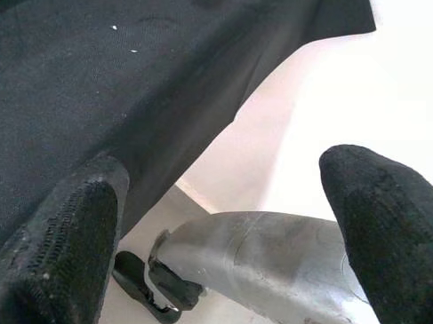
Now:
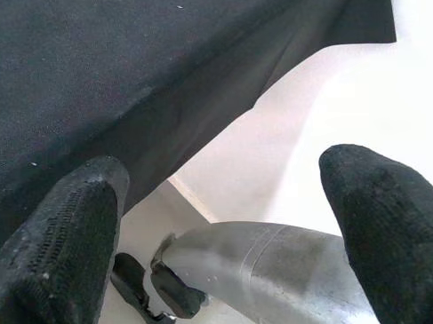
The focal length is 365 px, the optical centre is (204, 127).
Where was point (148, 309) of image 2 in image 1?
[154, 302]
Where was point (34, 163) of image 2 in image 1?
hidden
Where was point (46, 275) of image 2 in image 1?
on the gripper
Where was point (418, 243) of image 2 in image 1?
on the gripper
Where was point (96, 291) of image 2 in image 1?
on the gripper
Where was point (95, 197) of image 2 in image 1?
on the gripper
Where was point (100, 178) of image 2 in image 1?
on the gripper
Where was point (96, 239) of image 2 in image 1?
on the gripper
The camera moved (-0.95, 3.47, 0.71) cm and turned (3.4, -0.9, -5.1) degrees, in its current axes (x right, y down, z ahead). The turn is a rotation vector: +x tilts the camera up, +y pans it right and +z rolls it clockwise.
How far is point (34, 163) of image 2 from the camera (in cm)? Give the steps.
Same point in image 1: hidden, so can't triangulate
Depth ≈ 13.3 cm
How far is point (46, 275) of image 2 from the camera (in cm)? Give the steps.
Same point in image 1: it moves with the camera, so can't triangulate
Depth ≈ 6.0 cm
